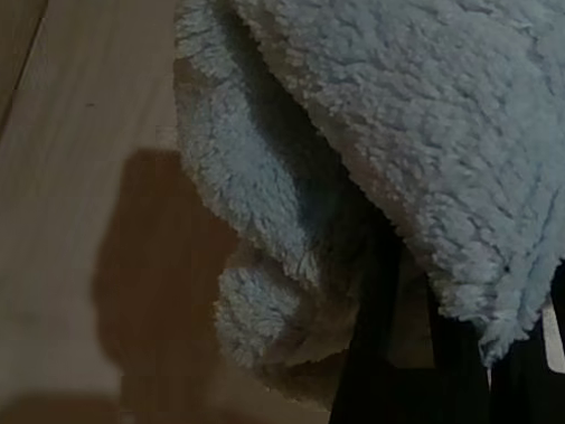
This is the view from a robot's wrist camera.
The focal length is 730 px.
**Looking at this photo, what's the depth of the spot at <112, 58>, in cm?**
39.4

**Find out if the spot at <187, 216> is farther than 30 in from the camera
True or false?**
false

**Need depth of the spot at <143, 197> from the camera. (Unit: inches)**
14.8

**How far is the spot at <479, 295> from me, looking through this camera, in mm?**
84

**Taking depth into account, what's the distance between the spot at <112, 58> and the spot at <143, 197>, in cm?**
7.7

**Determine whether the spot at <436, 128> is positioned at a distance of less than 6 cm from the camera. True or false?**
false

